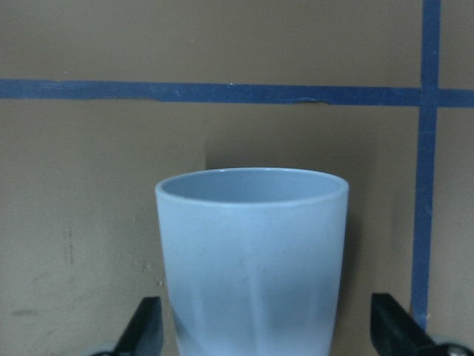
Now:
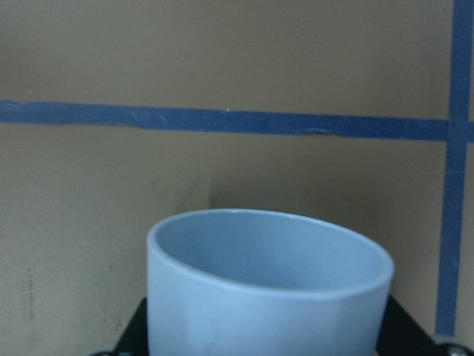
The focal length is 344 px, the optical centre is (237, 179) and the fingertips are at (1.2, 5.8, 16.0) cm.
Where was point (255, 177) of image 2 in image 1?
[256, 141]
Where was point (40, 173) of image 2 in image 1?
[76, 140]
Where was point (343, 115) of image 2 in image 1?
[329, 86]
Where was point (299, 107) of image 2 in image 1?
[292, 80]
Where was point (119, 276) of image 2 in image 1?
[144, 226]
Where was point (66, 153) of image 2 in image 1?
[97, 123]
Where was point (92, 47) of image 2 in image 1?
[115, 33]
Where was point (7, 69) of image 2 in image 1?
[44, 53]
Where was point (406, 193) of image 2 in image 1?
[385, 152]
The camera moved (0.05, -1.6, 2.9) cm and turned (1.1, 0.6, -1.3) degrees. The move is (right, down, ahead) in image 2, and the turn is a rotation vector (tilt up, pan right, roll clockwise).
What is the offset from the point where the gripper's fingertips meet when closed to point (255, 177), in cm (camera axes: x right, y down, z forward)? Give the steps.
Match in image 1: (256, 141)
Lens distortion: small
Without the rotation = (256, 141) rotated by (-1.1, -0.6, 1.3) degrees = (253, 148)
Disparity in y = 148 - 177 = -29 px
Pixels from centre = 148 - 179 = -31 px
Depth = (focal length · move down - pixels from centre · move ahead) / disparity = (344 · (-1.6) - (-31) · 2.9) / (-29) = (-550.4 - (-89.9)) / (-29) = -460.5 / (-29) = 15.9 cm
Right of the camera = (x - centre x) · depth / focal length = (255 - 237) · 15.9 / 344 = 0.8 cm
Down from the camera = (y - centre y) · depth / focal length = (177 - 179) · 15.9 / 344 = -0.1 cm
Offset = (right, down, depth) - fingertips = (0.8, -0.1, 15.9) - (1.2, 5.8, 16.0) = (-0.4, -5.9, -0.1) cm
Between the fingers? no
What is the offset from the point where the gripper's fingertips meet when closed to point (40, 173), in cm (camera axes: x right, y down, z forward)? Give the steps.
Match in image 1: (76, 140)
Lens distortion: small
Without the rotation = (76, 140) rotated by (-1.1, -0.6, 1.3) degrees = (73, 143)
Disparity in x = 73 - 40 = 33 px
Pixels from centre = 73 - 237 = -164 px
Depth = (focal length · move right - pixels from centre · move ahead) / disparity = (344 · 0.05 - (-164) · 2.9) / 33 = (17.2 - (-475.6)) / 33 = 492.8 / 33 = 14.9 cm
Right of the camera = (x - centre x) · depth / focal length = (40 - 237) · 14.9 / 344 = -8.5 cm
Down from the camera = (y - centre y) · depth / focal length = (173 - 179) · 14.9 / 344 = -0.3 cm
Offset = (right, down, depth) - fingertips = (-8.5, -0.3, 14.9) - (1.2, 5.8, 16.0) = (-9.7, -6.1, -1.1) cm
Between the fingers? no
